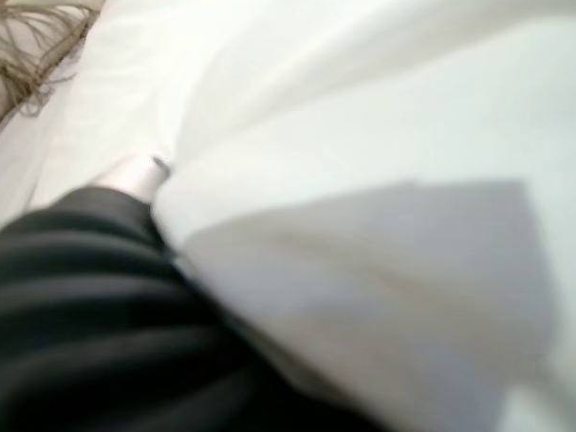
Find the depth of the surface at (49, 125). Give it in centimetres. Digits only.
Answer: 54.2
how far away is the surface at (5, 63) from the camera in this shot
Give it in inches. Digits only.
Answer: 27.4
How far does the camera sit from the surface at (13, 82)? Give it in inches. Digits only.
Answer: 27.5
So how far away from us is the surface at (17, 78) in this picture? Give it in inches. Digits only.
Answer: 27.6
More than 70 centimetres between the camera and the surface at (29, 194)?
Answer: no
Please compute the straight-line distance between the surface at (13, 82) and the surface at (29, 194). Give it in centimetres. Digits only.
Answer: 51.9
